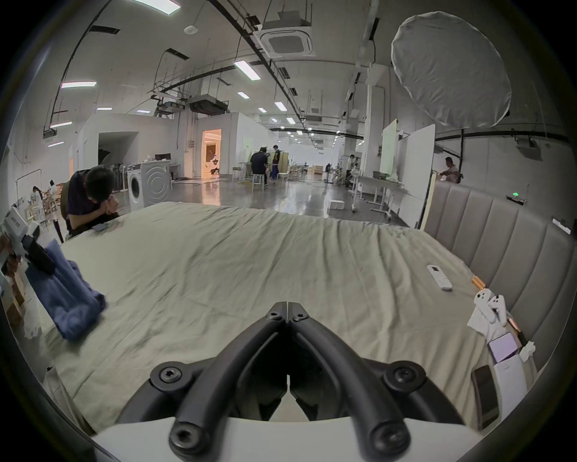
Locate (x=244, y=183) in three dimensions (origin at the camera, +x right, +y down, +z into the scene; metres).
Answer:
(-1.518, -1.652, 5.611)

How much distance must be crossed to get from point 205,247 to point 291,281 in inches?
12.92

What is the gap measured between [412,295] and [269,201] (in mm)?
3354

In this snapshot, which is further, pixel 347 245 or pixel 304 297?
pixel 347 245

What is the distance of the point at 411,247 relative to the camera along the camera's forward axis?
0.662m

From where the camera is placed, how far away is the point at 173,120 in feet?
17.637

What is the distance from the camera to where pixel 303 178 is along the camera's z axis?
22.264 feet

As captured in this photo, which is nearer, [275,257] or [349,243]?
[275,257]

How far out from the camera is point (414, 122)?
175.91 inches

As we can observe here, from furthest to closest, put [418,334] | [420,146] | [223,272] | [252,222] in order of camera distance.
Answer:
1. [420,146]
2. [252,222]
3. [223,272]
4. [418,334]

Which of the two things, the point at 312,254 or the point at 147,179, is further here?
the point at 147,179

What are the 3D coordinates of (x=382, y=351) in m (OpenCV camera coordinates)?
(0.174, 0.224, 0.236)

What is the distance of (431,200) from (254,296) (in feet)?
3.699

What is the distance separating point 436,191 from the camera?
772mm

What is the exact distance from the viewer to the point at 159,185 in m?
2.094

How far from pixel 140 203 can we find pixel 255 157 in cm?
296.4

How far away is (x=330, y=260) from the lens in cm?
53.6

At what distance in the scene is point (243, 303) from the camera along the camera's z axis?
0.340m

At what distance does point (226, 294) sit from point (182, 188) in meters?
5.648

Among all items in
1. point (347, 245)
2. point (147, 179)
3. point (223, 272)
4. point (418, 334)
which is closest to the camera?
point (418, 334)

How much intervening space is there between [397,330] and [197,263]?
0.544 metres

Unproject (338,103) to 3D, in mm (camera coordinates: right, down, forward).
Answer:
(2250, -5760, 6076)

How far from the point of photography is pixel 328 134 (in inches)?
252.54
